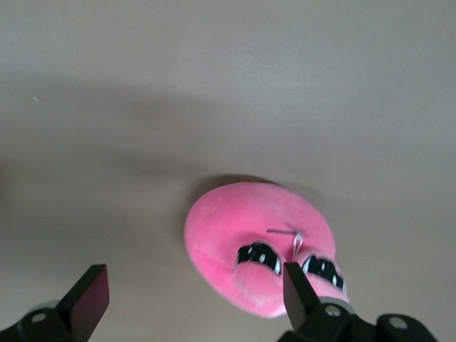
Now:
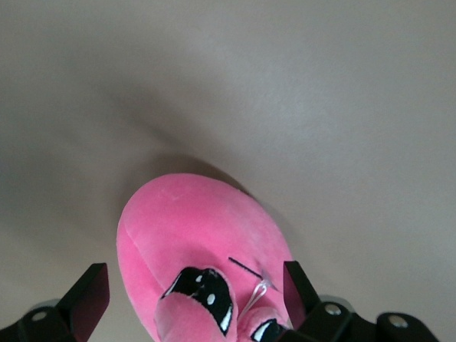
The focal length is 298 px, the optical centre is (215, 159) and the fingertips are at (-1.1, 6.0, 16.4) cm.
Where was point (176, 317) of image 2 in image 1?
[245, 276]
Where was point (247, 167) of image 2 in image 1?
[256, 163]
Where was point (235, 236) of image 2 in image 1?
[265, 214]
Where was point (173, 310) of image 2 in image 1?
[242, 274]
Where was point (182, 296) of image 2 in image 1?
[243, 263]
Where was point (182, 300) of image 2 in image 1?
[244, 265]
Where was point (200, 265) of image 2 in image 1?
[249, 242]
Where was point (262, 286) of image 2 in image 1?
[298, 238]
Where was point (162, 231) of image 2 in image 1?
[215, 234]
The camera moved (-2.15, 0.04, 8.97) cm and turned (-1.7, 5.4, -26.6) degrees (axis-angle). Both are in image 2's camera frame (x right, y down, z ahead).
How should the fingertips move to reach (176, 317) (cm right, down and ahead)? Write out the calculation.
In image 1: (245, 276)
Lens distortion: small
Corrected for the turn = (245, 276) rotated by (1.7, -5.4, 26.6) degrees = (165, 261)
Shift in y = 261 - 317 = -56 px
Pixels from centre = 261 - 159 = 102 px
Depth = (focal length * move down - pixels from centre * move ahead) / shift = (298 * 0.04 - 102 * 8.97) / (-56) = (11.92 - 914.94) / (-56) = -903.02 / (-56) = 16.1 cm
Right of the camera: about -2.1 cm
Down from the camera: about 8.7 cm
Offset = (right, down, depth) - fingertips = (-2.1, 8.7, 16.1) - (-1.1, 6.0, 16.4) = (-1.0, 2.7, -0.3) cm
Between the fingers? no
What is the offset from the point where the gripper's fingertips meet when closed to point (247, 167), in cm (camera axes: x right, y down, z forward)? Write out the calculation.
In image 1: (256, 163)
Lens distortion: small
Corrected for the turn = (256, 163) rotated by (1.7, -5.4, 26.6) degrees = (225, 166)
Shift in x = 225 - 247 = -22 px
Pixels from centre = 225 - 215 = 10 px
Depth = (focal length * move right - pixels from centre * move ahead) / shift = (298 * (-2.15) - 10 * 8.97) / (-22) = (-640.7 - 89.7) / (-22) = -730.4 / (-22) = 33.2 cm
Right of the camera = (x - centre x) * depth / focal length = (247 - 215) * 33.2 / 298 = 3.6 cm
Down from the camera = (y - centre y) * depth / focal length = (167 - 159) * 33.2 / 298 = 0.9 cm
Offset = (right, down, depth) - fingertips = (3.6, 0.9, 33.2) - (-1.1, 6.0, 16.4) = (4.7, -5.1, 16.8) cm
Between the fingers? no
